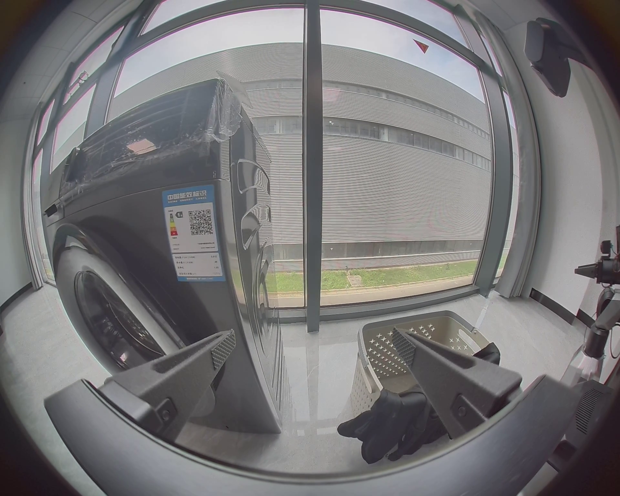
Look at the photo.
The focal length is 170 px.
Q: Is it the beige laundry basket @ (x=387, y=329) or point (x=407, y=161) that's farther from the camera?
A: The farther one is point (x=407, y=161).
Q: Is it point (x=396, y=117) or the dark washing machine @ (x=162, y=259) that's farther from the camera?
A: The farther one is point (x=396, y=117).
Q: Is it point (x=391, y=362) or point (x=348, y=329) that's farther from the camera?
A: The farther one is point (x=348, y=329).
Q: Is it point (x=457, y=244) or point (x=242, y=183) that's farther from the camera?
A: The farther one is point (x=457, y=244).
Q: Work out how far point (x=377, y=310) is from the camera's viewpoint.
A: That's 956 mm.
